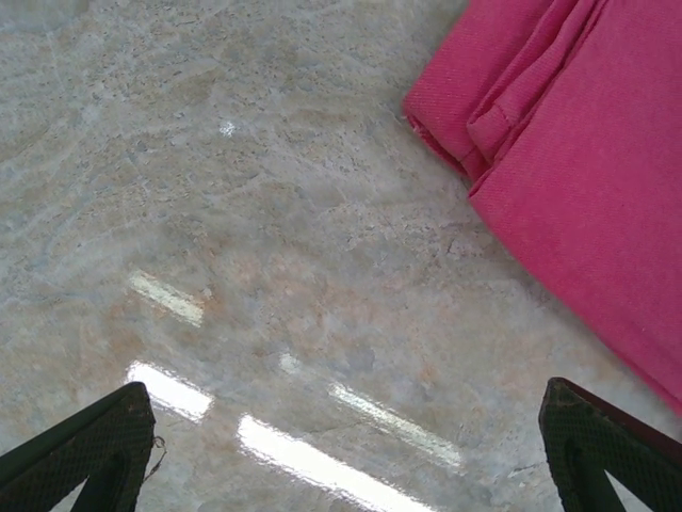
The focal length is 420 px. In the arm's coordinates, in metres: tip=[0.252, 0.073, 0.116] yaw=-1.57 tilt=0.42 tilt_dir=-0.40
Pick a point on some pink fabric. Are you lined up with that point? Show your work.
Pink fabric: pixel (550, 98)
Where the gripper would land: (307, 309)
Offset right in the image ≈ 0.111 m
Offset up in the image ≈ 0.097 m
Image right, in the arm's axes = (cos(yaw), sin(yaw)) = (cos(-1.57), sin(-1.57)) = (0.001, -1.000)
Image up, in the arm's axes = (-sin(yaw), cos(yaw)) = (1.000, 0.001)
Move = offset right * image right + offset up * image up = 0.111 * (0.001, -1.000) + 0.097 * (1.000, 0.001) = (0.097, -0.111) m
New position = tip + move = (0.252, 0.073) + (0.097, -0.111) = (0.349, -0.038) m
Length of the move = sqrt(0.097^2 + (-0.111)^2) = 0.147 m
Lined up (within 0.02 m)? 0.147 >= 0.02, so no
